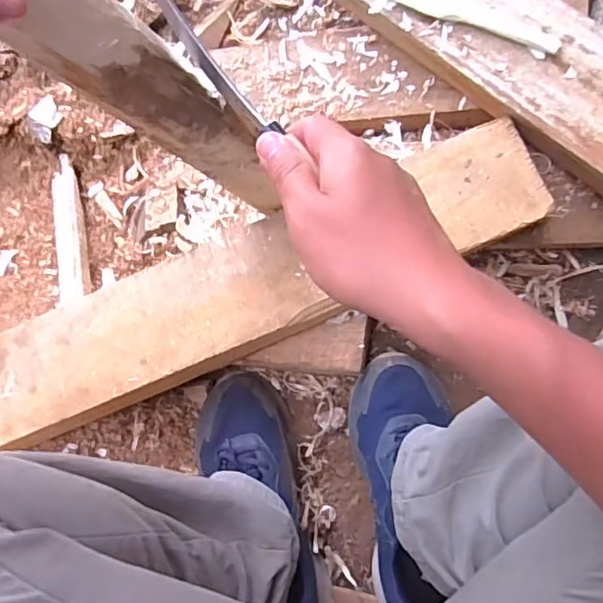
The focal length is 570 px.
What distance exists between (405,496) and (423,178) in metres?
0.31

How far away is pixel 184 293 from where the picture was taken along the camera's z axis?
599 millimetres

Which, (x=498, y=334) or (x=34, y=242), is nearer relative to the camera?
(x=498, y=334)

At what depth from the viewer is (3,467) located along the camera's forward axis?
352 millimetres

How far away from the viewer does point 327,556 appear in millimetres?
617

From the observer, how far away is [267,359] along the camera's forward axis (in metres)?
0.63

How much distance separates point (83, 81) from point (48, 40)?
0.132 feet

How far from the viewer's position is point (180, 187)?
70.5 cm

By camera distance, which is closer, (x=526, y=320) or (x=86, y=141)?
(x=526, y=320)

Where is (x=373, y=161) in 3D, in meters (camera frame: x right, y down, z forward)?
(0.037, -0.070, 0.281)

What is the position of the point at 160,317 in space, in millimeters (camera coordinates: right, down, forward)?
(-146, 16, 599)

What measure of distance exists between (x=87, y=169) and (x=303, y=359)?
1.305 feet

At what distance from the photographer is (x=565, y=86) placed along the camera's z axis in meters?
0.53

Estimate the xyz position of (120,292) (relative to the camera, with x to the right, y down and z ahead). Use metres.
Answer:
(-0.193, -0.010, 0.618)

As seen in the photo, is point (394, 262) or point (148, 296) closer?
point (394, 262)

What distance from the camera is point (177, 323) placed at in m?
0.59

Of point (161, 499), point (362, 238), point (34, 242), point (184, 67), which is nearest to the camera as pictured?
point (362, 238)

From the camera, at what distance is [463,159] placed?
0.56 meters

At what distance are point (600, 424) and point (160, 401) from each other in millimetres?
529

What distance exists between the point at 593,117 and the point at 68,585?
0.55 metres

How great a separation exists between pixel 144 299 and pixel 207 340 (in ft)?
0.28

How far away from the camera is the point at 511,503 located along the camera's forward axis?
433 millimetres

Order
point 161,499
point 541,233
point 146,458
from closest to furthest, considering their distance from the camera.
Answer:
point 161,499
point 541,233
point 146,458
